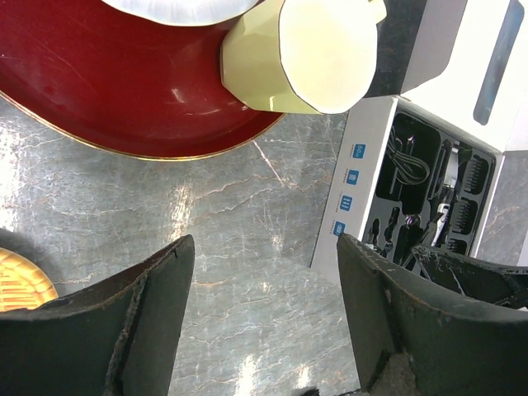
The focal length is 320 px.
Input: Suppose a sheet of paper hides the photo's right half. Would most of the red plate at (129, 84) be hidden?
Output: no
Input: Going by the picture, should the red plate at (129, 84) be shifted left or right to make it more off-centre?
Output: left
